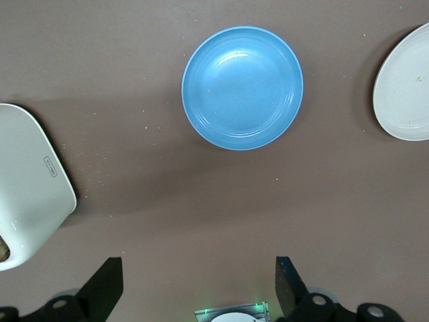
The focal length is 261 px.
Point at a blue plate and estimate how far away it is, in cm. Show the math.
Pixel: (242, 87)
Edges: (242, 26), (242, 150)
Apparent size = 150 - 26 = 124 px
Actual size ~ 20.0 cm
Distance = focal length * actual size / apparent size = 261 * 20.0 / 124 = 42.1 cm
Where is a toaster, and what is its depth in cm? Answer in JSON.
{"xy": [27, 181], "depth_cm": 39.0}
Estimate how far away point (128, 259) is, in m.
0.60
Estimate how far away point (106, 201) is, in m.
0.53
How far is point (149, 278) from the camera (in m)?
0.63
